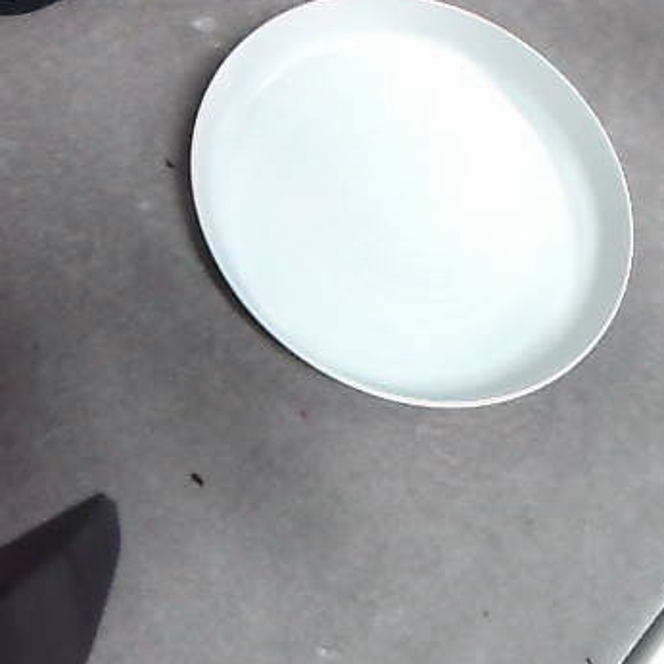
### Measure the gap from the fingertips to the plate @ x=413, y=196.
Around 25.7 centimeters

